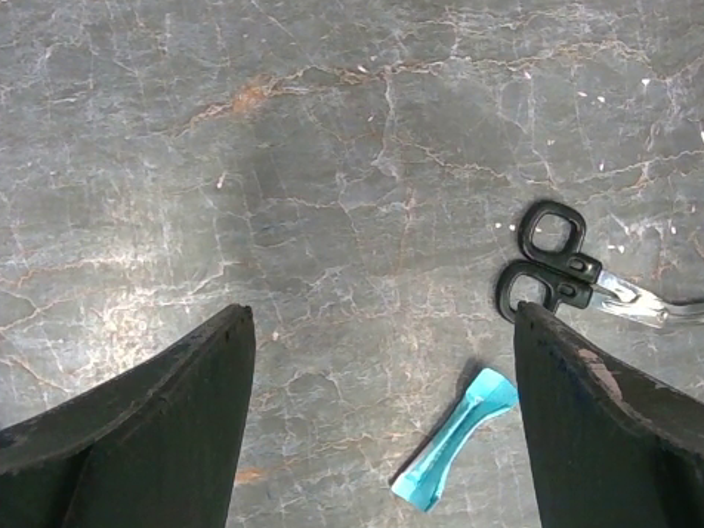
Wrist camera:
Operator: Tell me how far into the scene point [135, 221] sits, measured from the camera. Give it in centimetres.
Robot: 27.3 cm
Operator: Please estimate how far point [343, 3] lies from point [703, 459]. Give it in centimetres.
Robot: 25.6 cm
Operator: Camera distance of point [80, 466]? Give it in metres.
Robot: 0.068 m
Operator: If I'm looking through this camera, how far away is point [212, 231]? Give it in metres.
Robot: 0.279 m
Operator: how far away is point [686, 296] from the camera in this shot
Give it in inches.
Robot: 12.8 in
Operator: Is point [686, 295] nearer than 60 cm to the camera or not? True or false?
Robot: true
